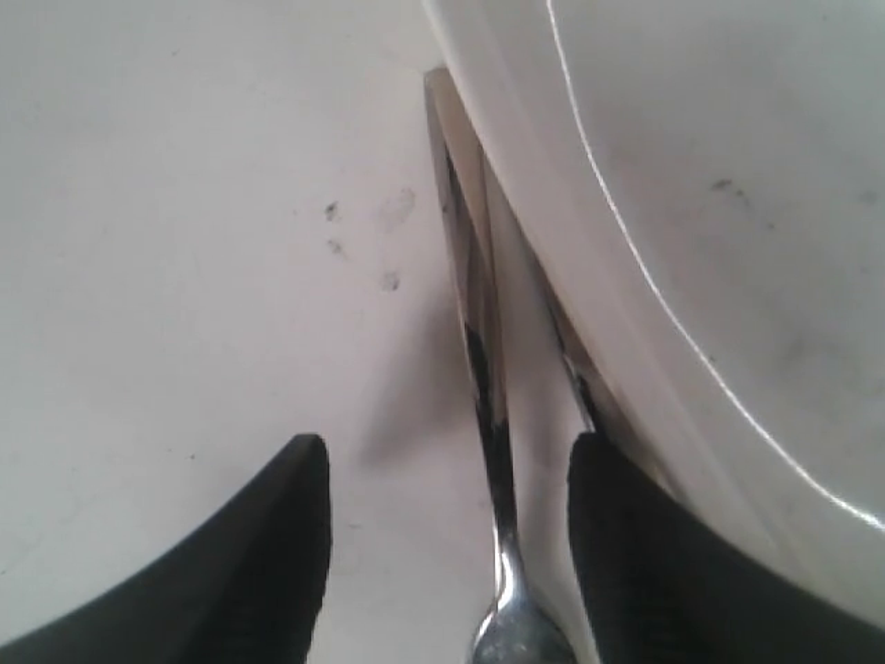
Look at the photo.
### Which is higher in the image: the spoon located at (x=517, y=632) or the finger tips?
The finger tips

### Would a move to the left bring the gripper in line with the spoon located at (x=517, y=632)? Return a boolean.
False

